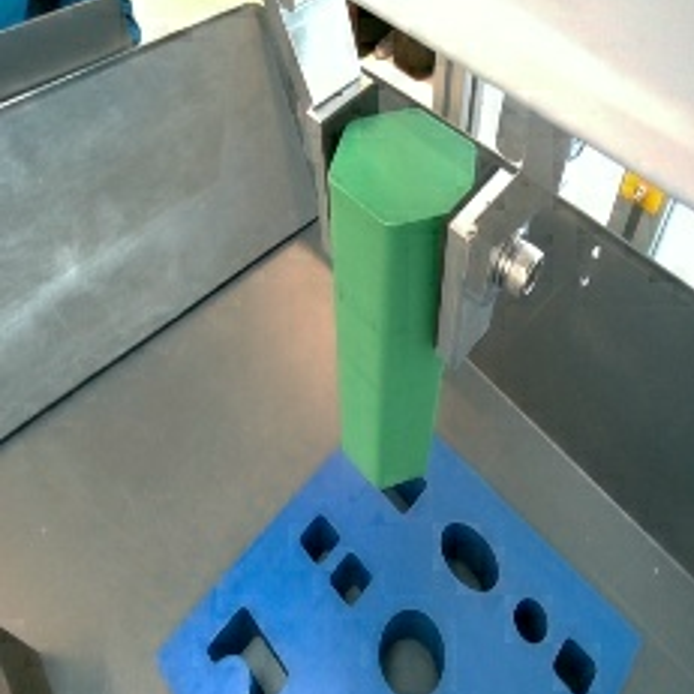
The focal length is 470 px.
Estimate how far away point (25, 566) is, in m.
0.38
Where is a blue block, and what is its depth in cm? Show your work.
Pixel: (515, 647)
Opposite edges: (202, 602), (605, 602)
Size in pixels = 605 - 202 = 403 px
True size: about 27.7 cm
Distance = focal length * true size / size in pixels = 470 * 27.7 / 403 = 32.3 cm
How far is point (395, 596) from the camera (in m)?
0.32
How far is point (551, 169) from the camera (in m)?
0.09
